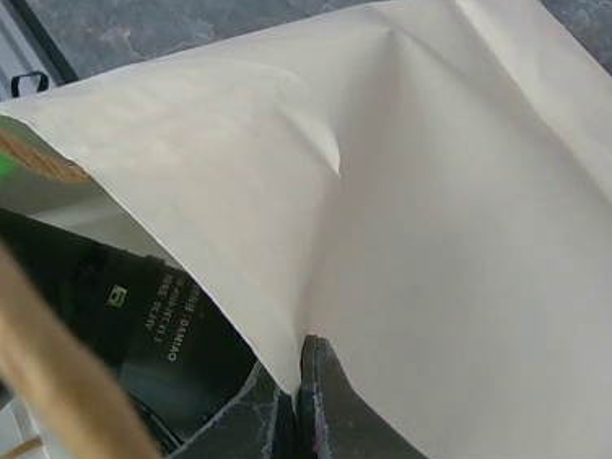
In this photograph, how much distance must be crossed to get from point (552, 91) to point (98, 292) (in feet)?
0.972

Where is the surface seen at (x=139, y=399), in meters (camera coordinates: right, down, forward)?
(-0.052, 0.053, 0.195)

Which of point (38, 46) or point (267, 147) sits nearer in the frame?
point (267, 147)

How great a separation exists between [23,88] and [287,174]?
55.6 centimetres

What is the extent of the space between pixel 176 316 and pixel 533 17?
1.047ft

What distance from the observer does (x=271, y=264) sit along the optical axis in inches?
5.86

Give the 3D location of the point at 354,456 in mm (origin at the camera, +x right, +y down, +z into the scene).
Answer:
(6, 29, 79)

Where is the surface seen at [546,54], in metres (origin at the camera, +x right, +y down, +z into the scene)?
(0.146, -0.106, 0.389)

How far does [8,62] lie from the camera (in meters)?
0.657

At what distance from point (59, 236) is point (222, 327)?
5.7cm

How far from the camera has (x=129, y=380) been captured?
0.630 feet

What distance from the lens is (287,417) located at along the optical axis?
97 millimetres

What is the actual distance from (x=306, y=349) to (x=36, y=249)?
10.0 centimetres

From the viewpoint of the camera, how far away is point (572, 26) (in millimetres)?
420

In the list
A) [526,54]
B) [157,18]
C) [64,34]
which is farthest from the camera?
[64,34]

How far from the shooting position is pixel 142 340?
19.4cm

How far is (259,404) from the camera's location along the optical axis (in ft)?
0.323

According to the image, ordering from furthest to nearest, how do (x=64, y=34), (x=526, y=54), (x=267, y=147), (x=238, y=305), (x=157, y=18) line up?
1. (x=64, y=34)
2. (x=157, y=18)
3. (x=526, y=54)
4. (x=267, y=147)
5. (x=238, y=305)

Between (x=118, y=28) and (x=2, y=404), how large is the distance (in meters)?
0.519

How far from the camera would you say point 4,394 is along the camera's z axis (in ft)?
0.460

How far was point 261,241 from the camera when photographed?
0.499 ft

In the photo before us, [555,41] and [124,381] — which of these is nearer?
[124,381]

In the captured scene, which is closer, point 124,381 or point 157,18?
point 124,381
